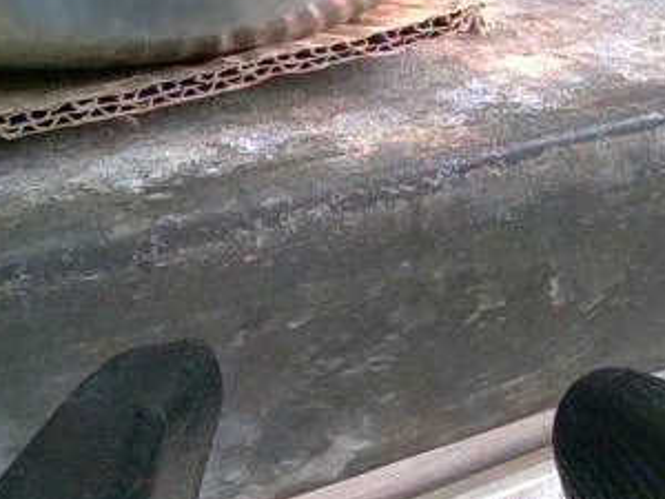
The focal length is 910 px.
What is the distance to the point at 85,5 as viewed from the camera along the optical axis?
157 millimetres

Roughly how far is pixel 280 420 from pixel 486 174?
0.201 feet

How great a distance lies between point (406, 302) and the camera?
17.5 centimetres

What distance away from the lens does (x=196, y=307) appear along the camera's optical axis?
15.4cm

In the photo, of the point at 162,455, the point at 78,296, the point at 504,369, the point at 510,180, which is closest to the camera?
the point at 162,455

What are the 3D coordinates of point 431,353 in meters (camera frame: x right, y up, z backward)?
(0.020, -0.021, -0.185)

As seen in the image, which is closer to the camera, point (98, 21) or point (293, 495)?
point (98, 21)

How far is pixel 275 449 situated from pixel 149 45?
0.266ft

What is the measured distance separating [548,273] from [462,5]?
0.191 ft

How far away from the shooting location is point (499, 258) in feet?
0.589

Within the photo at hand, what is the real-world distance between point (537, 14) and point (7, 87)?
0.135m

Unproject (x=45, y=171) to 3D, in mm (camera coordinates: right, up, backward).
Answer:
(-50, 13, -159)

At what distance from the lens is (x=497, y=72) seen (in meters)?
0.199

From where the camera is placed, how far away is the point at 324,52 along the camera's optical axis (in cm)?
17.8

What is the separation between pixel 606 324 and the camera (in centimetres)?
20.4

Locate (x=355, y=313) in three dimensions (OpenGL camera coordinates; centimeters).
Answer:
(0.4, -1.2, -17.0)

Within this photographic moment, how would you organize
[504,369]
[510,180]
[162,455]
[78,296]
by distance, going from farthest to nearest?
[504,369] → [510,180] → [78,296] → [162,455]

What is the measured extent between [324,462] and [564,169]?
3.02 inches

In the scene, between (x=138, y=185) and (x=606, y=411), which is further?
(x=138, y=185)

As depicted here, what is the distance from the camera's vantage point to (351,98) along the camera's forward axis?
187 mm

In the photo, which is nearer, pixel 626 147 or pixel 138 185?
pixel 138 185

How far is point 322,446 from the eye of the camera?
0.608 feet

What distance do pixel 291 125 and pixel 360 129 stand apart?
0.013 meters
